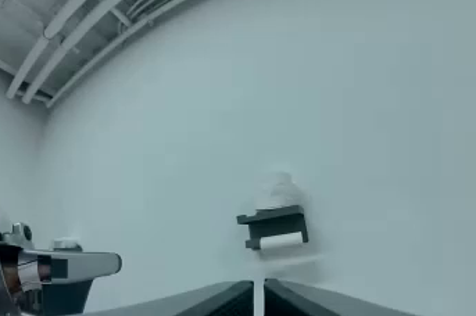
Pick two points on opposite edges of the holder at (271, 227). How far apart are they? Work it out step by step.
Physical span ~ 16.8 cm
Opposite edges: (248, 231), (305, 221)
Apparent span = sqrt((305 - 248)**2 + (231 - 221)**2) = 58 px
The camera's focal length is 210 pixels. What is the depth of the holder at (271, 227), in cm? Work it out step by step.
Distance from the camera = focal length * physical span / apparent span = 210 * 16.8 / 58 = 60.8 cm
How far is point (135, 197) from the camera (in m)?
0.795
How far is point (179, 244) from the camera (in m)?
0.673
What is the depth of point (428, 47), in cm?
55.9
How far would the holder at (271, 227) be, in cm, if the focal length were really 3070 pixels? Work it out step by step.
Distance from the camera = focal length * physical span / apparent span = 3070 * 16.8 / 58 = 889.2 cm
